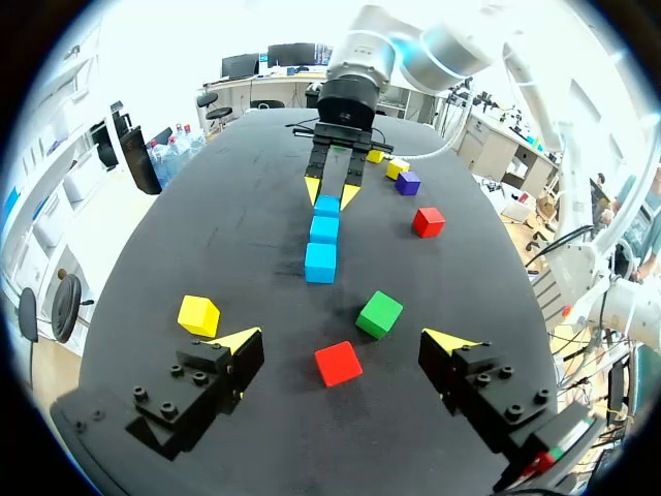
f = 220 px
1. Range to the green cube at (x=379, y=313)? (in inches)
7.3
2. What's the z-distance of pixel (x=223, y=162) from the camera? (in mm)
378
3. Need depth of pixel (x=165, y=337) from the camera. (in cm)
16.4
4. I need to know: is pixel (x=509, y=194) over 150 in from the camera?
No
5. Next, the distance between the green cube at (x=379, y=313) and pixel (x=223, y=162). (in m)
0.415
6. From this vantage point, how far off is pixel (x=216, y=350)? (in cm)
6.4
